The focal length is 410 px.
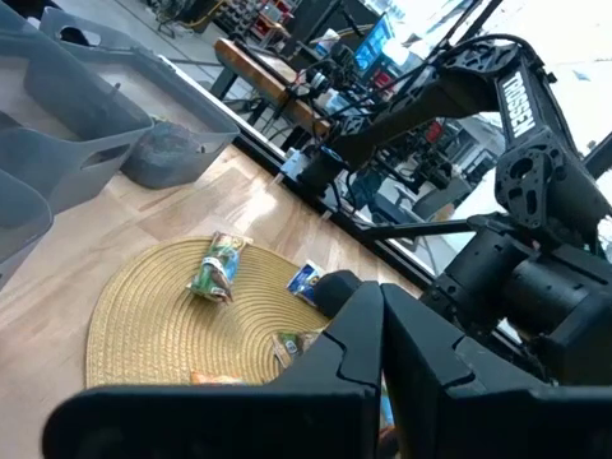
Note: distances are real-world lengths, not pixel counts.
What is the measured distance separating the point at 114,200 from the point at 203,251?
0.289 feet

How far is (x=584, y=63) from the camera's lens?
9.868 feet

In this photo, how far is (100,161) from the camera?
0.325 m

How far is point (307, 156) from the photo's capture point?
2.481 ft

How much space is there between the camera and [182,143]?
1.407 feet

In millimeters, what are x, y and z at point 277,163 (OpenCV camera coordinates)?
(-47, -112, 714)

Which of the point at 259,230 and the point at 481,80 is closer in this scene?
the point at 481,80

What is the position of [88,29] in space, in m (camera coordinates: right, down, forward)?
(-0.257, -0.238, 0.518)

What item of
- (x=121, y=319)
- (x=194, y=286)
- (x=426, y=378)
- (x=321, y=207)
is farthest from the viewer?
(x=321, y=207)

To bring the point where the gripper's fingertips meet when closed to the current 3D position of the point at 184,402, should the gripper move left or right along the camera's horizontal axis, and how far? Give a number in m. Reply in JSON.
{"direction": "left", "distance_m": 0.031}

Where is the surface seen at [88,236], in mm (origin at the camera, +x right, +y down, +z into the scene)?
(-163, 5, 328)

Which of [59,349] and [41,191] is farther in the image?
[41,191]

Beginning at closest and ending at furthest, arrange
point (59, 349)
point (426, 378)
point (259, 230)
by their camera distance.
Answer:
point (426, 378) → point (59, 349) → point (259, 230)

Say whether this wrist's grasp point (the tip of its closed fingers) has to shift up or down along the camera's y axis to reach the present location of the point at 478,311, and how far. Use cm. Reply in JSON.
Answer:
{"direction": "down", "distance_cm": 3.6}

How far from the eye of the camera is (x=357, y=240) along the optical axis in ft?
2.387

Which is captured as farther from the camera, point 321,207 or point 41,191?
point 321,207

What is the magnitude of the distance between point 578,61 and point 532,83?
3572 millimetres

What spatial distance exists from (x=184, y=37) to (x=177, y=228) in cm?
349.9

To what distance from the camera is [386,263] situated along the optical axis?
735mm

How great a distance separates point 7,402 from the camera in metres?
0.210

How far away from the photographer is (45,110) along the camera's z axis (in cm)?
41.6

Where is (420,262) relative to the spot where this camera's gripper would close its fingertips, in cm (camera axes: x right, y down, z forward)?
(20.3, 4.4, 68.3)

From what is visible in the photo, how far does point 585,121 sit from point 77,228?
139.59 inches

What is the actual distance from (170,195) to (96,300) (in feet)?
0.596

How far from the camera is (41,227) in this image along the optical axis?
0.207 metres

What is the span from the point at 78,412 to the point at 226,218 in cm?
45.7

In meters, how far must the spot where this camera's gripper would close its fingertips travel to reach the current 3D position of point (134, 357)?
0.215
